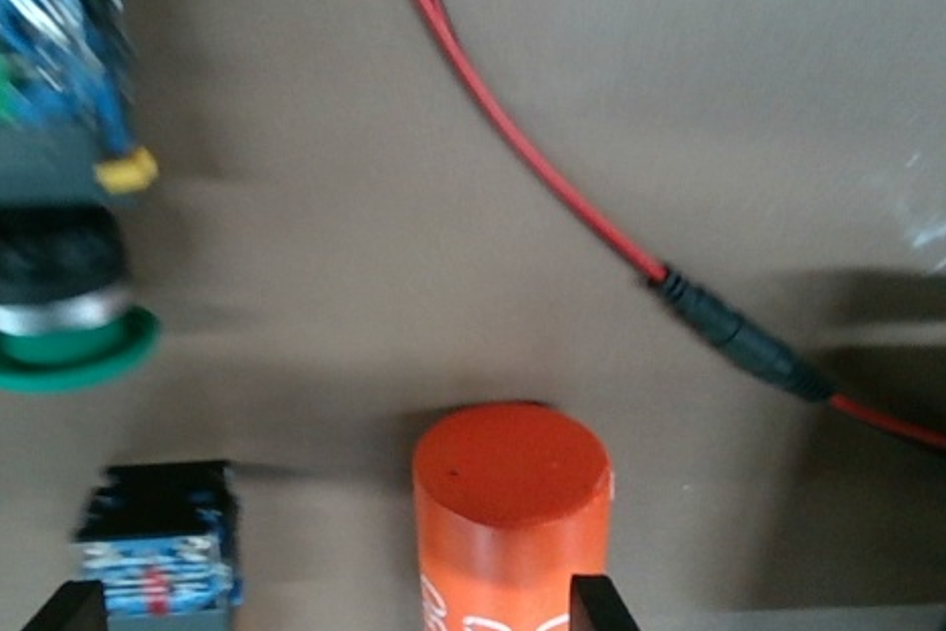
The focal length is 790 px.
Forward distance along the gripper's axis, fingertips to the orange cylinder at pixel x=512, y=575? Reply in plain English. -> Depth-wise, along the approach, the orange cylinder at pixel x=512, y=575 lies in front of the fingers by 0.3 in.
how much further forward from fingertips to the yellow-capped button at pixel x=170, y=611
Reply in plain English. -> The fingertips would draw level with the yellow-capped button at pixel x=170, y=611 after a forward move of 0.9 in.
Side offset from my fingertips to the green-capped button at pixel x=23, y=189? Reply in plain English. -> The side offset from the fingertips to the green-capped button at pixel x=23, y=189 works out to 2.3 in to the left.
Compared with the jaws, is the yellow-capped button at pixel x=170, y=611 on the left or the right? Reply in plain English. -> Horizontally, the yellow-capped button at pixel x=170, y=611 is offset from the gripper to the left.
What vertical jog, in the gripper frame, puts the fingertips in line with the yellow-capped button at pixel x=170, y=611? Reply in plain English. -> The vertical component of the yellow-capped button at pixel x=170, y=611's offset from the gripper axis, in the wrist image, is 0.6 in down.
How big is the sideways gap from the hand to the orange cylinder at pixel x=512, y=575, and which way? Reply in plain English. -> For the fingers to line up with the orange cylinder at pixel x=512, y=575, the hand should shift 1.4 in to the right.
